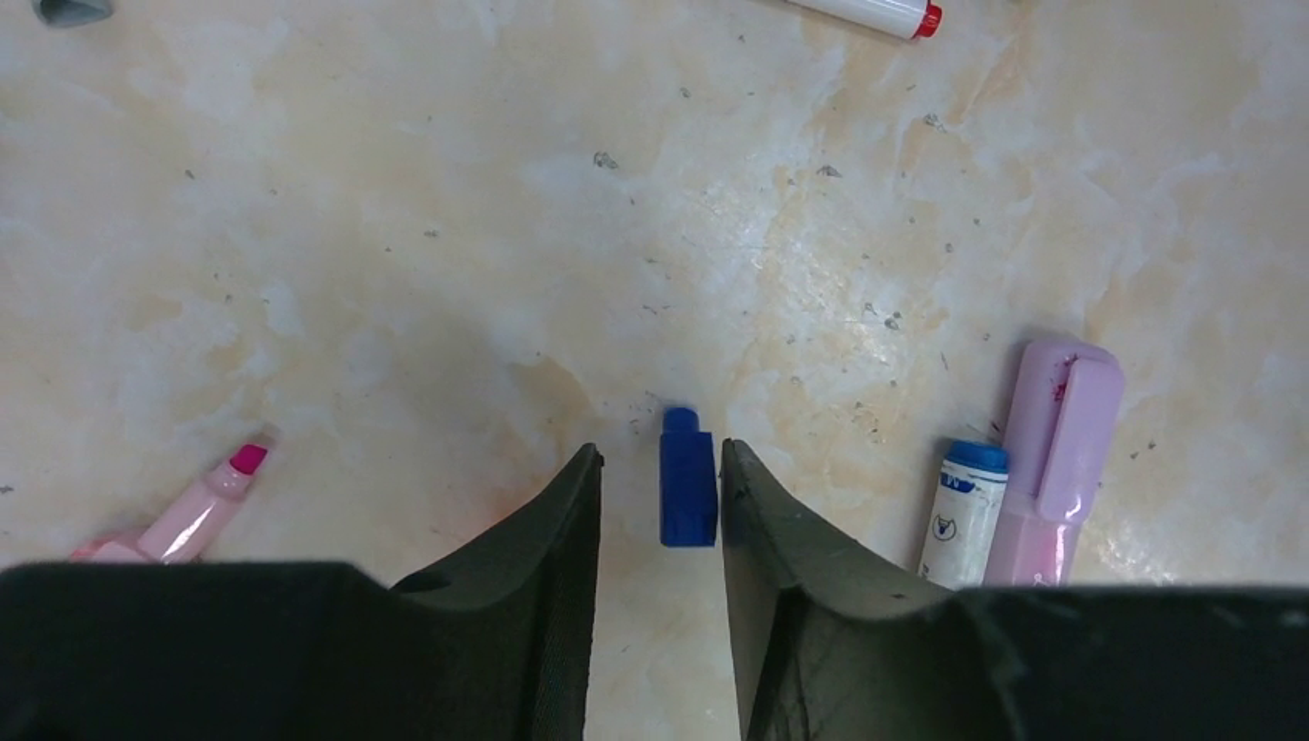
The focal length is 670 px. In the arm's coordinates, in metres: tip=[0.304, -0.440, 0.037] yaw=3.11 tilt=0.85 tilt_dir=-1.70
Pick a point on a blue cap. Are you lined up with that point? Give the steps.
Blue cap: at (689, 487)
Going straight down, the gripper lands at: (660, 449)
Offset right in the picture ≈ 0.006 m
Offset up in the picture ≈ -0.008 m
Picture right, in the arm's axes = (cos(yaw), sin(yaw)) = (cos(3.11), sin(3.11)) = (-1.000, 0.032)
Picture up, in the arm's axes = (-sin(yaw), cos(yaw)) = (-0.032, -1.000)
Move = offset right × picture right + offset up × picture up = 0.006 × (-1.000, 0.032) + (-0.008) × (-0.032, -1.000) = (-0.006, 0.008) m
Target = tip + move = (0.304, -0.440) + (-0.006, 0.008) = (0.298, -0.432) m
Length of the move = √((-0.006)² + 0.008²) = 0.010 m
Lined up (within 0.02 m)? 0.010 < 0.02, so yes
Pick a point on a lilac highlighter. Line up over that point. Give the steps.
Lilac highlighter: at (1070, 374)
Going straight down, the gripper lands at: (660, 449)
Offset right in the picture ≈ 0.099 m
Offset up in the picture ≈ 0.018 m
Picture right, in the arm's axes = (cos(yaw), sin(yaw)) = (cos(3.11), sin(3.11)) = (-1.000, 0.032)
Picture up, in the arm's axes = (-sin(yaw), cos(yaw)) = (-0.032, -1.000)
Move = offset right × picture right + offset up × picture up = 0.099 × (-1.000, 0.032) + 0.018 × (-0.032, -1.000) = (-0.100, -0.015) m
Target = tip + move = (0.304, -0.440) + (-0.100, -0.015) = (0.204, -0.455) m
Length of the move = √((-0.100)² + (-0.015)²) = 0.101 m
Already lined up (within 0.02 m)? 0.101 ≥ 0.02, so no
